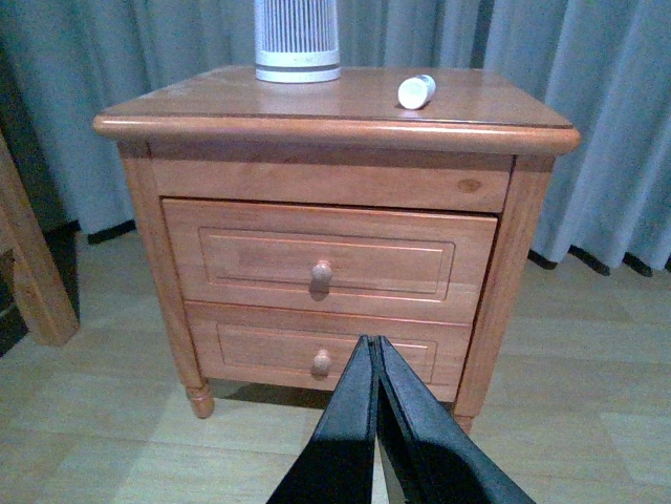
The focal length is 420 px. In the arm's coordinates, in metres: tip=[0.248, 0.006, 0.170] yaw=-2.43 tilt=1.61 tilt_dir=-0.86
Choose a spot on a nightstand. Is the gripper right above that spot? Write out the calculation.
Nightstand: pixel (336, 131)
Where the gripper would land: below the picture
Offset right in the picture ≈ -0.010 m
Offset up in the picture ≈ 0.333 m
Picture right, in the arm's axes = (cos(yaw), sin(yaw)) = (cos(-2.43), sin(-2.43)) = (-0.757, -0.653)
Picture up, in the arm's axes = (-sin(yaw), cos(yaw)) = (0.653, -0.757)
Move = offset right * picture right + offset up * picture up = -0.010 * (-0.757, -0.653) + 0.333 * (0.653, -0.757) = (0.225, -0.246) m
Target = tip + move = (0.248, 0.006) + (0.225, -0.246) = (0.473, -0.240) m
Distance to move = sqrt(0.225^2 + (-0.246)^2) = 0.333 m
Lined up (within 0.02 m)? 0.333 >= 0.02, so no
